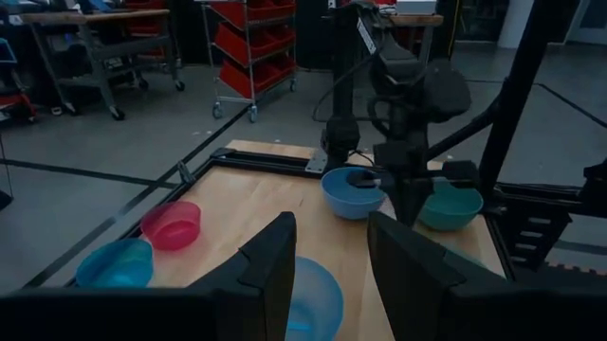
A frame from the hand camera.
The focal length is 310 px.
(1) Which lies at a shorter distance from the camera: the pink bowl at pixel <172, 222> or the small blue bowl at pixel <317, 297>?
Solution: Should be the small blue bowl.
(2) Distance of the small blue bowl at pixel <317, 297> relative to the teal bowl at pixel <453, 205> in inches?
Solution: Straight line: 15.6 inches.
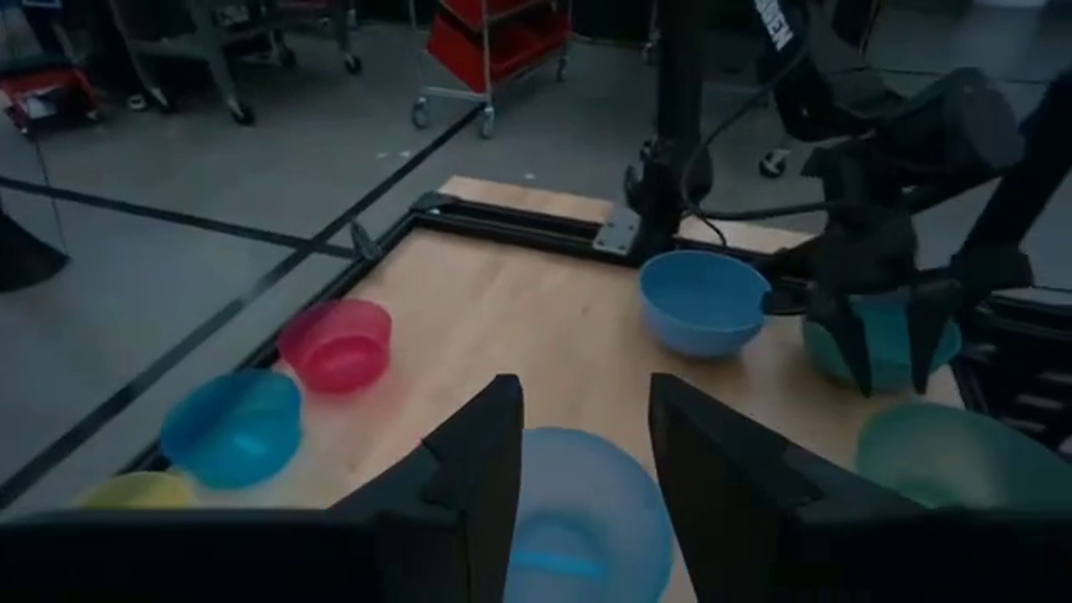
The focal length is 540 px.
(3) Which lies at a shorter distance from the camera: the yellow bowl at pixel <136, 491> or the pink bowl at pixel <337, 335>?
Solution: Should be the yellow bowl.
(4) Distance of the small blue bowl at pixel <891, 350> relative to the pink bowl at pixel <337, 335> in inches?
Solution: Straight line: 23.7 inches.
